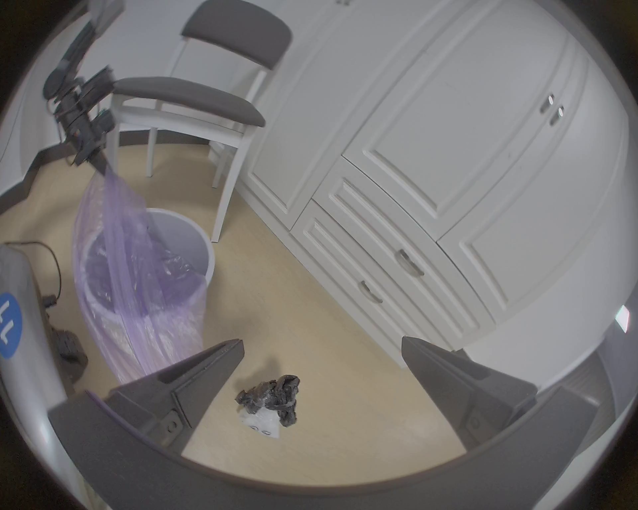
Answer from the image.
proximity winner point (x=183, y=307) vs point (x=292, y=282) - point (x=183, y=307)
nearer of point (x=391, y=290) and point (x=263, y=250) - point (x=391, y=290)
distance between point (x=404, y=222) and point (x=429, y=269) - 16.5 cm
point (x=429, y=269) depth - 47.9 cm
